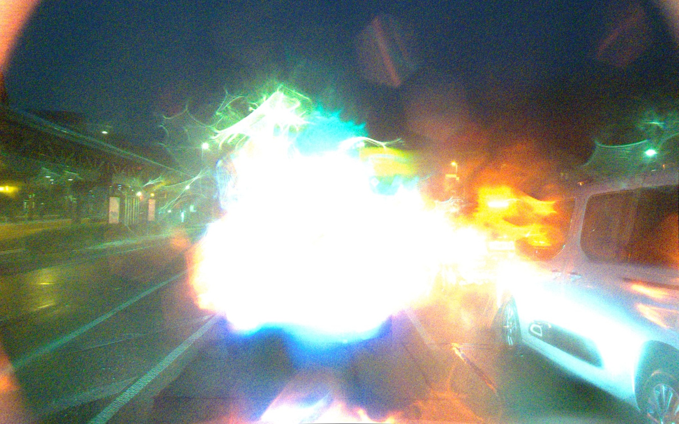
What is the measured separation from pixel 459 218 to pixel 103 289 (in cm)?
668

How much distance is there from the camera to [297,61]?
18.0ft

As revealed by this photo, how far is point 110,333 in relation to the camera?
7072mm

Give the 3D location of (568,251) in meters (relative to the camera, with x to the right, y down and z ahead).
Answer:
(1.90, 0.35, 4.87)

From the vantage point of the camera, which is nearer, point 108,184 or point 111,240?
point 111,240

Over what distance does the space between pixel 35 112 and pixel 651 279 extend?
3479 cm

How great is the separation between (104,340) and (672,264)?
19.3 feet

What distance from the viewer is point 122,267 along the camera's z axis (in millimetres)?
15027

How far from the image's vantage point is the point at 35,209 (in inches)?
2199

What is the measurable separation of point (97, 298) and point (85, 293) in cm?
82

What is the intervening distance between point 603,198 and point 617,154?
1.22ft

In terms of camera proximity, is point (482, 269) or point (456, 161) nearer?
point (482, 269)

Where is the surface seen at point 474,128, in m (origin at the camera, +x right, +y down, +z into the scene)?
(10.96, -6.42, 48.27)

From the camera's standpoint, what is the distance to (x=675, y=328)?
3284mm

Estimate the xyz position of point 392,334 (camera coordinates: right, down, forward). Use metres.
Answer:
(0.47, 1.18, 5.60)

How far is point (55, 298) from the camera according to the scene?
9640 millimetres

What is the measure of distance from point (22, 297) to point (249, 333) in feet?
20.6

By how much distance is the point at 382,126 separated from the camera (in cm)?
4968

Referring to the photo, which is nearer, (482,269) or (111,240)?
(482,269)

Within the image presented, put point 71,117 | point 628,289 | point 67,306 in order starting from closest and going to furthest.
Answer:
1. point 628,289
2. point 67,306
3. point 71,117

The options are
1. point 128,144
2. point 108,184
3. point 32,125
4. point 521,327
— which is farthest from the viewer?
point 128,144

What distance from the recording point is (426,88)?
161 ft

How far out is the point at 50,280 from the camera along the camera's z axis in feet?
40.5
